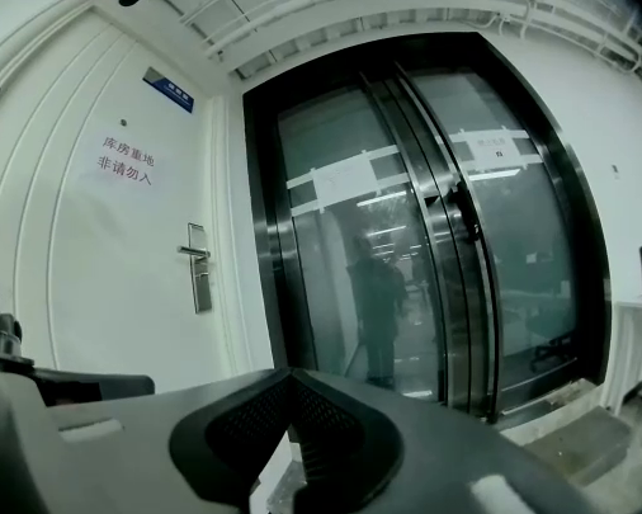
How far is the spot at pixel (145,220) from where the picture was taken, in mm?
Its depth is about 449 millimetres.

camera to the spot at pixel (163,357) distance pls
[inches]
Depth: 15.8 inches.

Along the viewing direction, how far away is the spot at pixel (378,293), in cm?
91.2 centimetres.

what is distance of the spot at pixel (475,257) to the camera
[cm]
It's about 79.2 centimetres away.

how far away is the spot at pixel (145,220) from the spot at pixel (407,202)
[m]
That's roughly 1.084 metres.

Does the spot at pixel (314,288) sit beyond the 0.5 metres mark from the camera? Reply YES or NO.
YES

